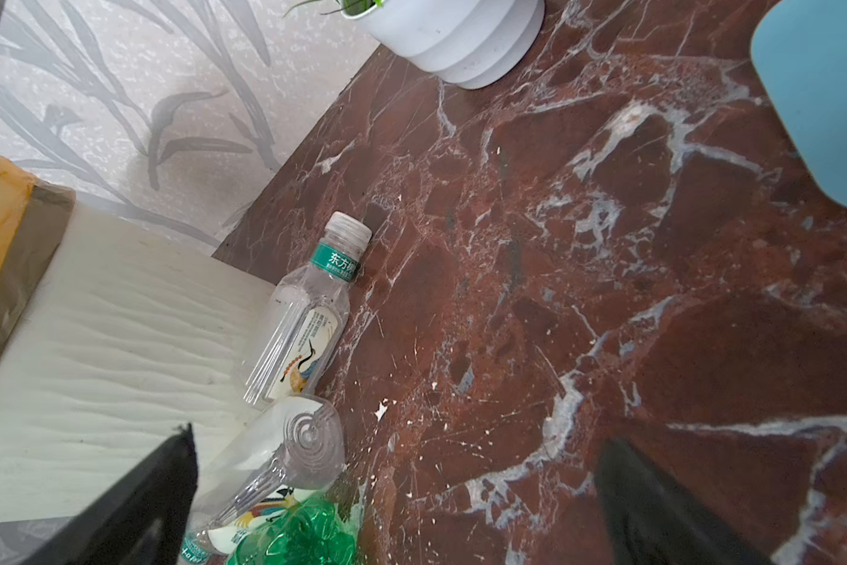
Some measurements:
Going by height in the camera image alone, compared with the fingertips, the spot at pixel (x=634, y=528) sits lower.
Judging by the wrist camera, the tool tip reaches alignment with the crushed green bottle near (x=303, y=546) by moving down.
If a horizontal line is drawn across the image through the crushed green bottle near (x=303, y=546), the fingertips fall above it.
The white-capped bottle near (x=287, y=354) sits 0.24 m from the gripper's fingertips.
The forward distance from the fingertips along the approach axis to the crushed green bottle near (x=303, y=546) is 0.08 m.
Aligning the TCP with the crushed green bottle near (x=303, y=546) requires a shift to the left.
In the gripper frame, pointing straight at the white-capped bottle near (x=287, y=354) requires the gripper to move down.
